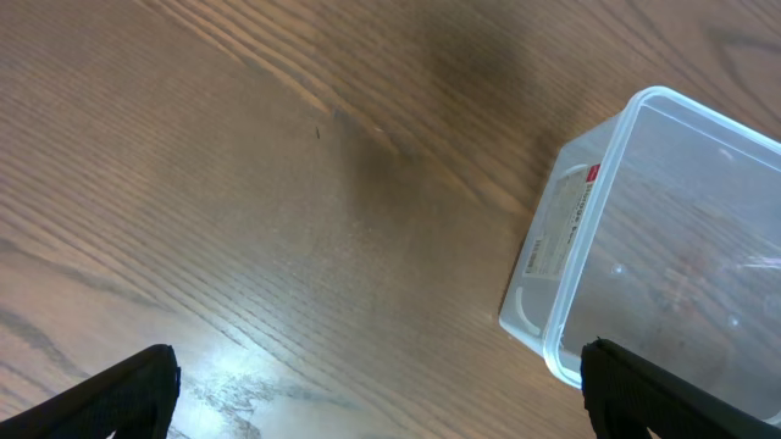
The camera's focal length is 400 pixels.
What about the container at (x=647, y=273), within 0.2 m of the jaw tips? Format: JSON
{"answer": false}
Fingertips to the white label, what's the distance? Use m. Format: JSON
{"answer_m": 0.198}
